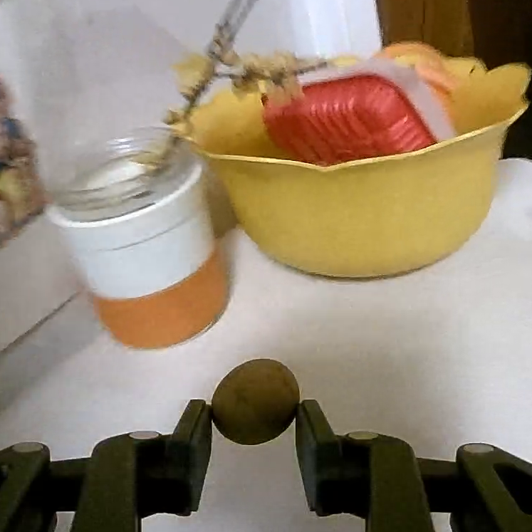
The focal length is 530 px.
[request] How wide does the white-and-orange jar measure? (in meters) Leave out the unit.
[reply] 0.074
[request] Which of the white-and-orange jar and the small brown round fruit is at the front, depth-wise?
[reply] small brown round fruit
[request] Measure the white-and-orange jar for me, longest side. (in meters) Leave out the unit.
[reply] 0.118
